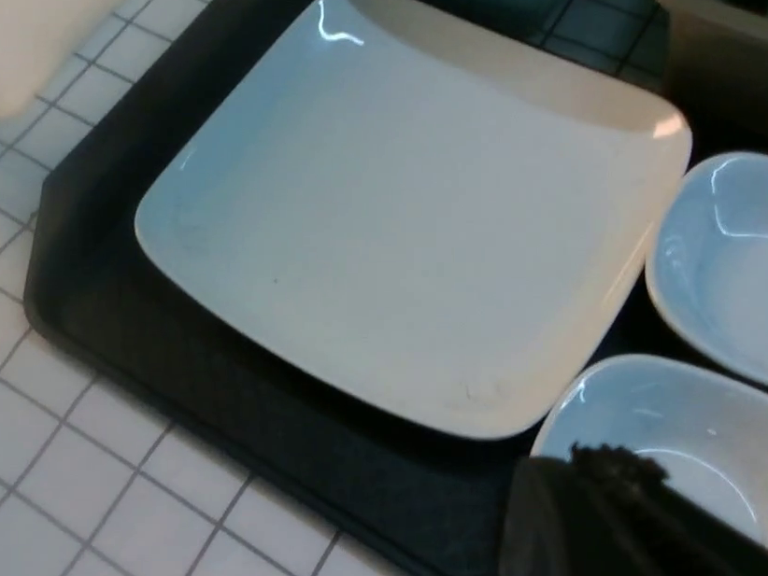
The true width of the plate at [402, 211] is 0.250 meters.
